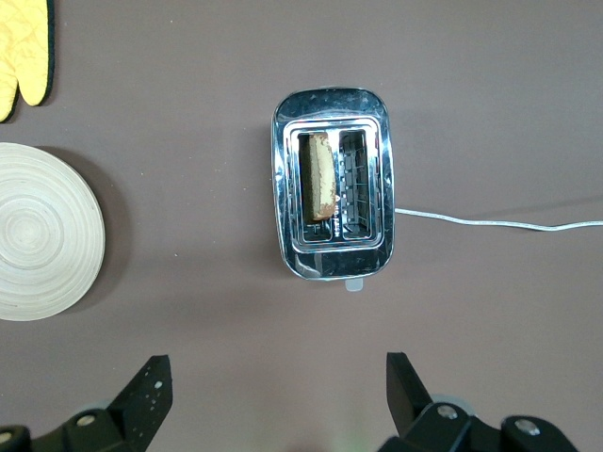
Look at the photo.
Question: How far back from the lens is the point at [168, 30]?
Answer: 616 millimetres.

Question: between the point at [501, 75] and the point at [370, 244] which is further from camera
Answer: It's the point at [501, 75].

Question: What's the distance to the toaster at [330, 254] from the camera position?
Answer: Roughly 480 millimetres.

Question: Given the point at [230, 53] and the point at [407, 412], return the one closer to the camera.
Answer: The point at [407, 412] is closer to the camera.

